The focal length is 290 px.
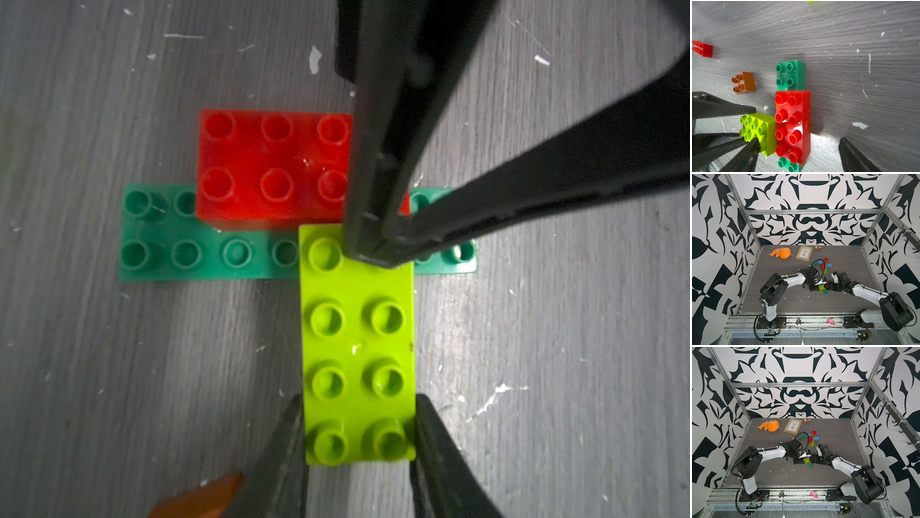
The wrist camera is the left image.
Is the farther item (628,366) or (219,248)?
(628,366)

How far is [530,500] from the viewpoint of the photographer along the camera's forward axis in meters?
0.12

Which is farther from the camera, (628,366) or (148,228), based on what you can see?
(628,366)

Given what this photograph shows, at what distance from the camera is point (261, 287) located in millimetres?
119

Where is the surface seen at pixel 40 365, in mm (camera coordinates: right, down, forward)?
(-111, 36, 112)

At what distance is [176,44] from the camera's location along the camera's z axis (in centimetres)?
12.6

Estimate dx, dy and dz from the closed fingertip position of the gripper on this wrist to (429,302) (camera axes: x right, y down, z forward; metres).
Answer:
(0.033, -0.030, 0.028)

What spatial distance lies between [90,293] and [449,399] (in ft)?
0.49

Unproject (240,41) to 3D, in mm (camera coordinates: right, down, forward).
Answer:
(-47, -91, 128)

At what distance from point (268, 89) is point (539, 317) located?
15.6 centimetres

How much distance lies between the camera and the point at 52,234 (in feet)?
0.38

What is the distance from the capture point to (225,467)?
114 millimetres

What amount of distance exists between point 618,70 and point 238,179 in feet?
0.65

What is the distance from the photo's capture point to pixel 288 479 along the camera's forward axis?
0.07 meters

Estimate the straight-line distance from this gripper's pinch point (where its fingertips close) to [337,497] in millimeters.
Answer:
44

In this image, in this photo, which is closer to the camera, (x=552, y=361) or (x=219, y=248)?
(x=219, y=248)

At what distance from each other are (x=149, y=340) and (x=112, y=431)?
0.105ft

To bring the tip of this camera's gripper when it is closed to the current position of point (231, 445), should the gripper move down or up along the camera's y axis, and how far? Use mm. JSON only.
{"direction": "down", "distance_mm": 19}

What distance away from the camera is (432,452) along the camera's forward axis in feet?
0.22

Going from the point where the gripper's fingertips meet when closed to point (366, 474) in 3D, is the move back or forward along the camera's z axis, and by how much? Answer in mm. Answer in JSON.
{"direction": "forward", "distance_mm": 20}

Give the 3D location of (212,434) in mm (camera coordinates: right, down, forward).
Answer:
(-50, 62, 114)

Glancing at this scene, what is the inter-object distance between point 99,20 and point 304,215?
12.8 cm

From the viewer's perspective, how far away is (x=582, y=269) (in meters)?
0.13

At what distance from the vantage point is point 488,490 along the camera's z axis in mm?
121
